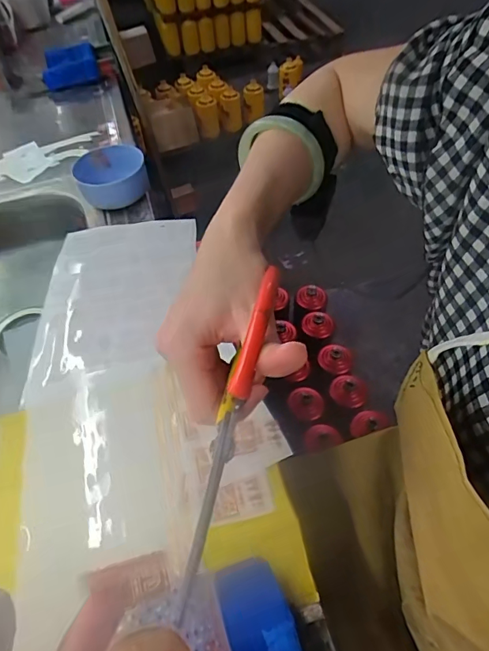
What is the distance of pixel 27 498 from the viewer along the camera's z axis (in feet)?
1.359

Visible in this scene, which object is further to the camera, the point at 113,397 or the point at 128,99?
the point at 128,99

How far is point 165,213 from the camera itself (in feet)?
6.391

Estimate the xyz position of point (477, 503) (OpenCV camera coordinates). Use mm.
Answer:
(101, 78, 193)

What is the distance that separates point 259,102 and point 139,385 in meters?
2.071

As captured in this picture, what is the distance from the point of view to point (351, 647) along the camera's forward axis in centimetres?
40.9

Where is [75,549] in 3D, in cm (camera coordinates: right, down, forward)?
(-14.3, 19.1, 37.5)

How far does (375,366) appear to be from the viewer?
1.223 meters

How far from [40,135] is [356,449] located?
3.001 ft

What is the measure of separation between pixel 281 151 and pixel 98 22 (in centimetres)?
155.5

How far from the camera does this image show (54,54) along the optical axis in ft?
3.424

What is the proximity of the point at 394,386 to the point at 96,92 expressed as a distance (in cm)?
99.8

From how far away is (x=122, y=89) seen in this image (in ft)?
3.512

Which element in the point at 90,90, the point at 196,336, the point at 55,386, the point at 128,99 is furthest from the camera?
the point at 128,99

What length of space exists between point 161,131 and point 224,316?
817 millimetres

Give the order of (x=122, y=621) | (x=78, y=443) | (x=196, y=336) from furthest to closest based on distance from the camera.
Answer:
(x=78, y=443) → (x=196, y=336) → (x=122, y=621)

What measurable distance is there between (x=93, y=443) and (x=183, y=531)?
12.7cm

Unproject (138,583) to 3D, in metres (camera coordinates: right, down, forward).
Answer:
(-0.040, 0.097, 0.165)

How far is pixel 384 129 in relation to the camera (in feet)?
1.015

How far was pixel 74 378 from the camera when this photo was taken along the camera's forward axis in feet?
1.596

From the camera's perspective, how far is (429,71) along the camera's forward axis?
27.5 cm

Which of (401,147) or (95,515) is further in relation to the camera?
(95,515)

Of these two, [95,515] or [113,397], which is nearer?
[95,515]
